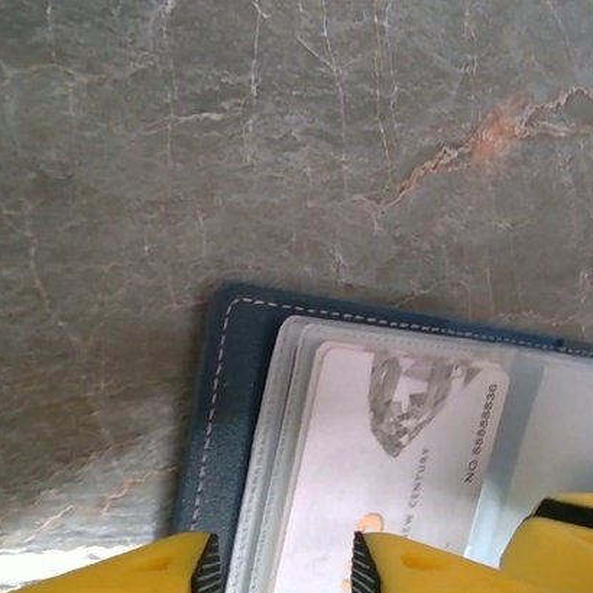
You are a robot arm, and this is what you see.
Prompt: I'm aiming for the pale VIP card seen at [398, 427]: left or right from here?
Response: right

Prompt: How far is the pale VIP card beyond where the jaws currently end, along the gripper axis?
Response: 3.8 centimeters

